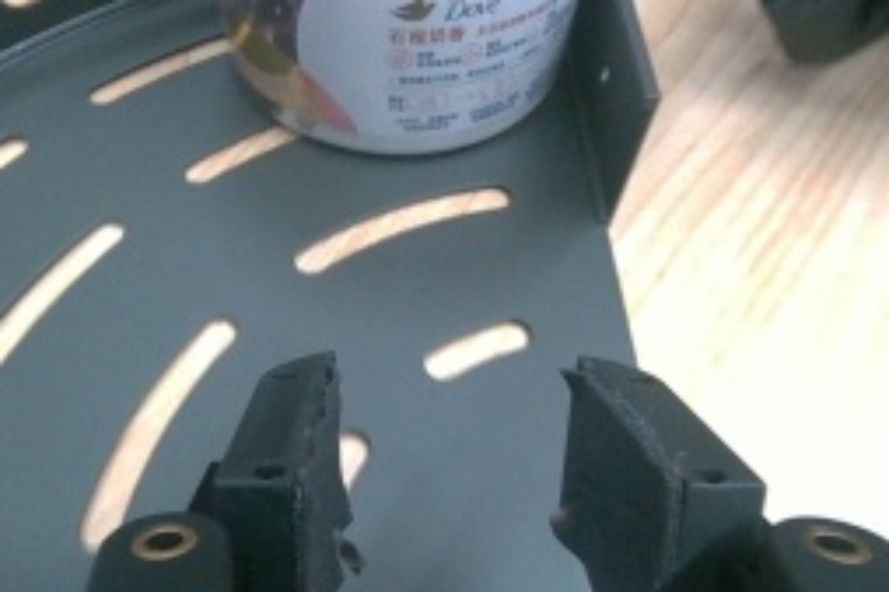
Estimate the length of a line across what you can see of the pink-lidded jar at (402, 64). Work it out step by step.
Physical span ~ 8.0 cm
Edges: (236, 64), (558, 64)
Span in pixels = 558 - 236 = 322 px
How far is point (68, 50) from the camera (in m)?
0.209
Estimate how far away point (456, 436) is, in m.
0.158
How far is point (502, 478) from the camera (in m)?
0.153
